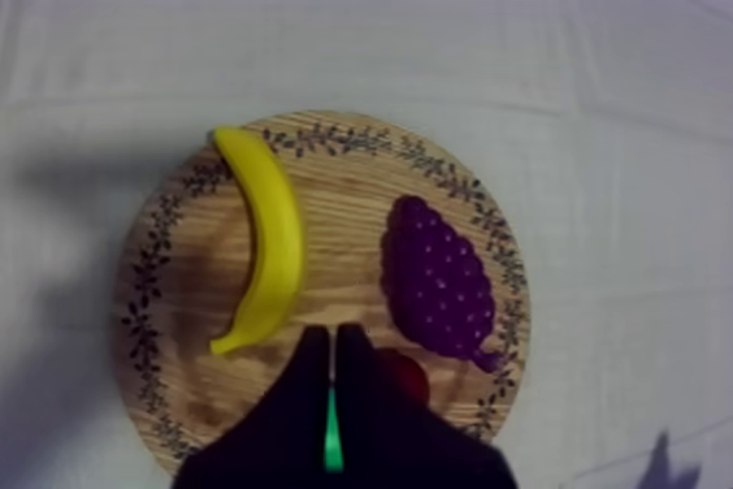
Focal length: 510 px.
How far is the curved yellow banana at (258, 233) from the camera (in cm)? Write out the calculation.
Real size ~ 14.1 cm
Edges: (257, 341), (259, 139)
Apparent size = sqrt((259 - 257)**2 + (341 - 139)**2) = 202 px
Distance = focal length * real size / apparent size = 510 * 14.1 / 202 = 35.6 cm
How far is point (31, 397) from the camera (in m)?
0.332
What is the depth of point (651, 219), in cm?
44.5
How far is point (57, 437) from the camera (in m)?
0.334
